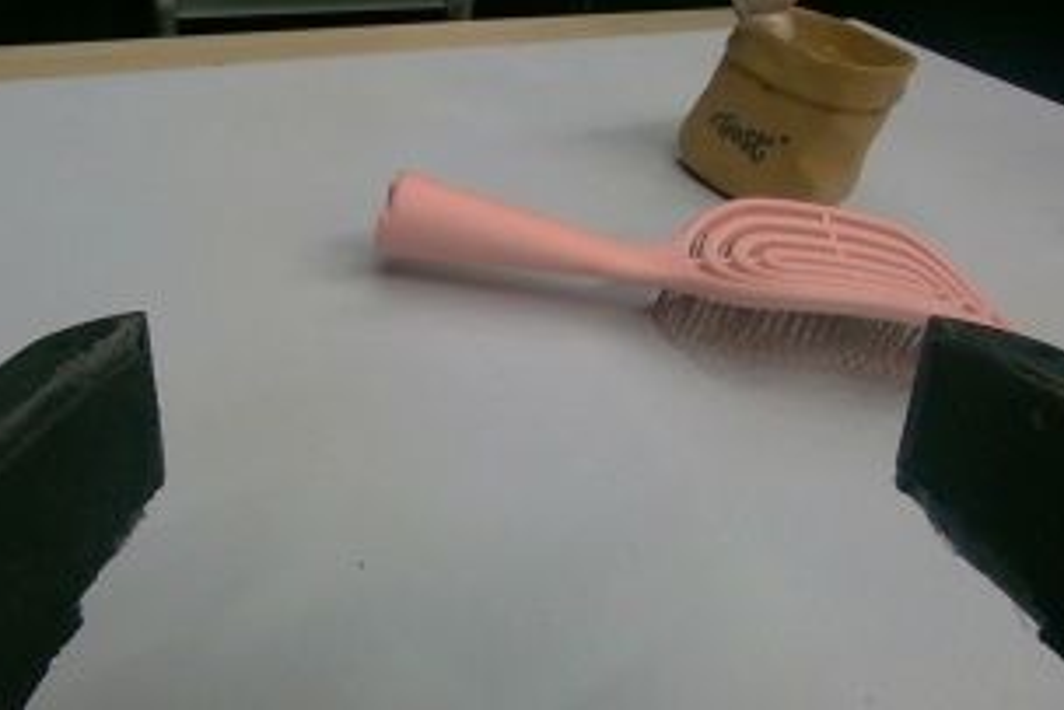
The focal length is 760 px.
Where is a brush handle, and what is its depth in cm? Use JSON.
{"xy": [442, 225], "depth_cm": 25.2}
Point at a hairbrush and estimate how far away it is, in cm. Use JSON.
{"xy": [792, 281], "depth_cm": 24.7}
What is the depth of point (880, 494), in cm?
22.0
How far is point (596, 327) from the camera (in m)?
0.264
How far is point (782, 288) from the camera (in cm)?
24.4
